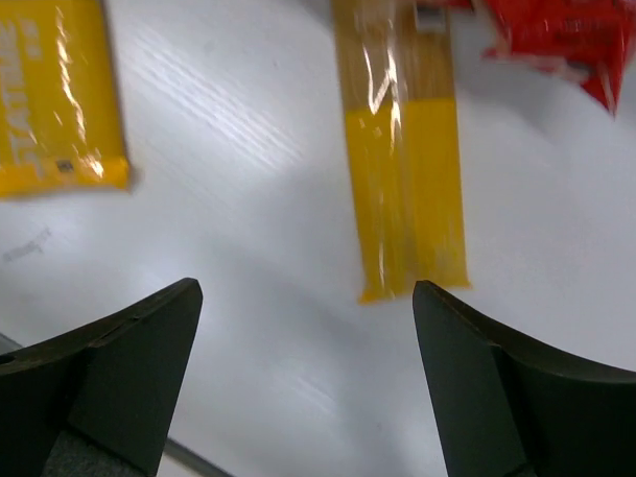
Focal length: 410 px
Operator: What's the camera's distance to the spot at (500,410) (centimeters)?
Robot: 7.8
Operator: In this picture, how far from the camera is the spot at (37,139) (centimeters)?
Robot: 27.6
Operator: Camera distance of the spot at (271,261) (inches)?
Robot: 12.7
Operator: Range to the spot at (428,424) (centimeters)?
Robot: 35.2
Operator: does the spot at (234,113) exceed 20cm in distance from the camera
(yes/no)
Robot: Yes
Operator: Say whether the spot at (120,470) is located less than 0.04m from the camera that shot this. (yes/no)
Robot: No
